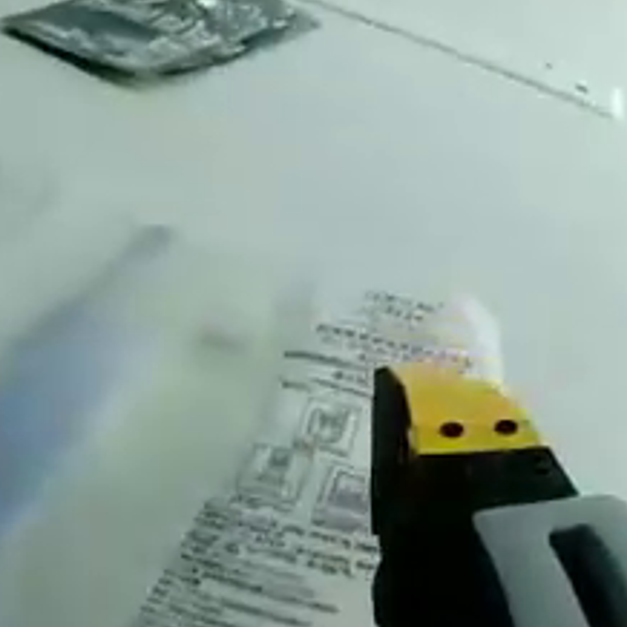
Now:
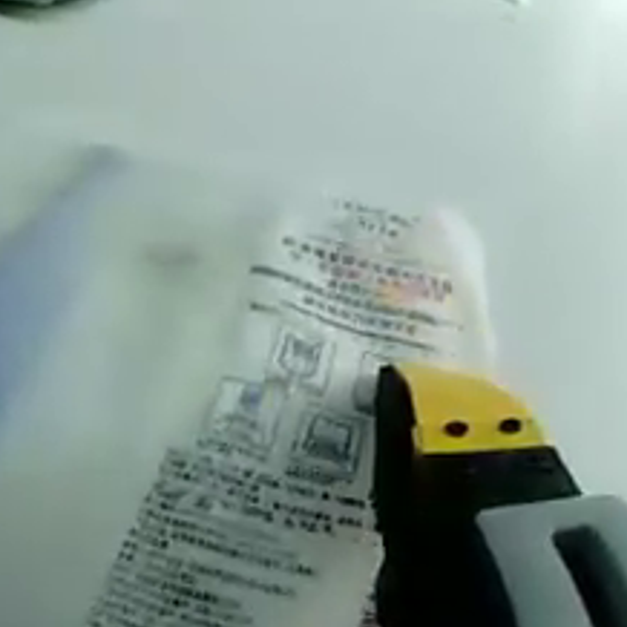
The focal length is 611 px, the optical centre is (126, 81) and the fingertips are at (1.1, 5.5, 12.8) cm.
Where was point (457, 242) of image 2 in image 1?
[474, 323]
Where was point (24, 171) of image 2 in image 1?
[103, 235]
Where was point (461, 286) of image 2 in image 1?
[478, 362]
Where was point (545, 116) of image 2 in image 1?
[607, 234]
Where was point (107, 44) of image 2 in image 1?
[200, 122]
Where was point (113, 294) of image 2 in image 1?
[167, 362]
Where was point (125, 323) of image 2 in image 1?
[173, 389]
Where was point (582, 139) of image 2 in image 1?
out of view
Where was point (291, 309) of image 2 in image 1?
[321, 384]
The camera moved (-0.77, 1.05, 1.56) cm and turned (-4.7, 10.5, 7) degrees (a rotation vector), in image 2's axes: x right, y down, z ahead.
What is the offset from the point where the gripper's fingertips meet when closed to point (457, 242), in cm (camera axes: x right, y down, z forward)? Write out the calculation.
In image 1: (474, 323)
Lens distortion: too large to triangulate
Estimated depth ≈ 15.7 cm
Right of the camera ≈ 9.8 cm
Down from the camera ≈ 4.7 cm
From the fingertips = (right, down, depth) − fingertips = (9.8, 4.7, 15.7) − (1.1, 5.5, 12.8) = (8.7, -0.8, 2.9) cm
Between the fingers? no
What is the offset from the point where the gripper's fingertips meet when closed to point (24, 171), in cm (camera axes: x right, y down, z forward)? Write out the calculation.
In image 1: (103, 235)
Lens distortion: too large to triangulate
Estimated depth ≈ 18.5 cm
Right of the camera = (x − centre x) × depth / focal length = (24 − 126) × 18.5 / 611 = -3.1 cm
Down from the camera = (y − centre y) × depth / focal length = (171 − 81) × 18.5 / 611 = 2.7 cm
From the fingertips = (right, down, depth) − fingertips = (-3.1, 2.7, 18.5) − (1.1, 5.5, 12.8) = (-4.2, -2.8, 5.7) cm
Between the fingers? no
